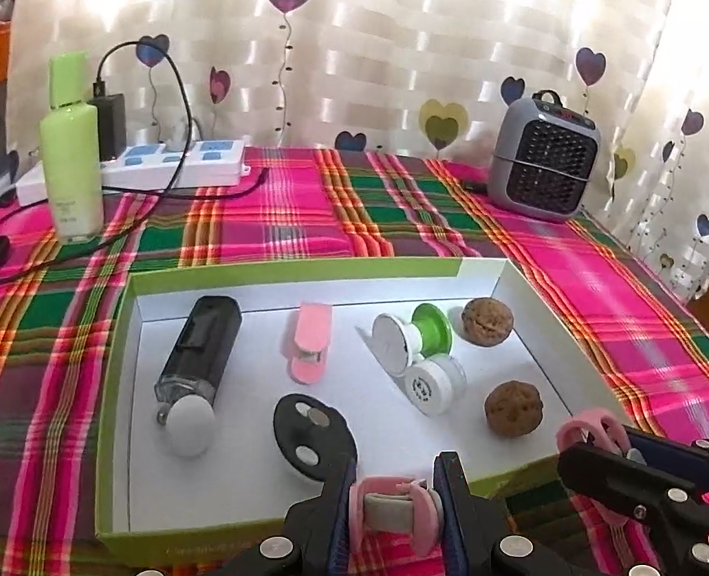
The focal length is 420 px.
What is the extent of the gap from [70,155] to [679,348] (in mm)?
528

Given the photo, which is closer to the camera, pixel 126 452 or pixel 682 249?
pixel 126 452

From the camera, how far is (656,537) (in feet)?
0.28

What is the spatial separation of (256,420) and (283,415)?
3.0 centimetres

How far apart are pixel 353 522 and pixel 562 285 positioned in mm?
312

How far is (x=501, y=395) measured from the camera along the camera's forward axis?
19.6 centimetres

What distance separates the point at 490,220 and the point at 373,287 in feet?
0.71

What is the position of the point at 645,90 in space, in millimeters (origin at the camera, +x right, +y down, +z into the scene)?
(461, -355, 527)

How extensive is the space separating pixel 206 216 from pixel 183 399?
0.21 meters

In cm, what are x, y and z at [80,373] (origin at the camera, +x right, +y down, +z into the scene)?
(-15.3, 4.0, 19.6)

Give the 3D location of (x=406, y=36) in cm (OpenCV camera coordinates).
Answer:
(5.9, -33.6, 48.8)

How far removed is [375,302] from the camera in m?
0.27

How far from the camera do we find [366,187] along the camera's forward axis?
43.8cm

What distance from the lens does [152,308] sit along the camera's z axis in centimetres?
22.6

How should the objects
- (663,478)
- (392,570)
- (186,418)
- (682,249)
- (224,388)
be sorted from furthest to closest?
(682,249) → (224,388) → (186,418) → (392,570) → (663,478)

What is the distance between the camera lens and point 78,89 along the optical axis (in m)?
0.24

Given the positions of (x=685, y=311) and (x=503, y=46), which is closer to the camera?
(x=685, y=311)

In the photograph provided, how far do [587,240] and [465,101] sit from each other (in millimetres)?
261

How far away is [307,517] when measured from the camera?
8.3 cm

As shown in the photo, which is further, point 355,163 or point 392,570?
point 355,163

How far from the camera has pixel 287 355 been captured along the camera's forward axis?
0.740 feet

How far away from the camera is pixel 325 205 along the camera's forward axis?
0.39m

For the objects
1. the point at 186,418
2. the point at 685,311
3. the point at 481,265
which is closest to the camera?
the point at 186,418
